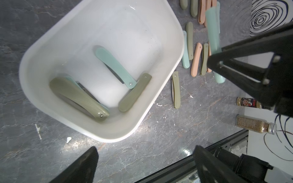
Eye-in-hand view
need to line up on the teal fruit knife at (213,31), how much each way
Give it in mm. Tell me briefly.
Translate 84 millimetres right and 94 millimetres up.
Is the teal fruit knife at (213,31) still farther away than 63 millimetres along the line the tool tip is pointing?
yes
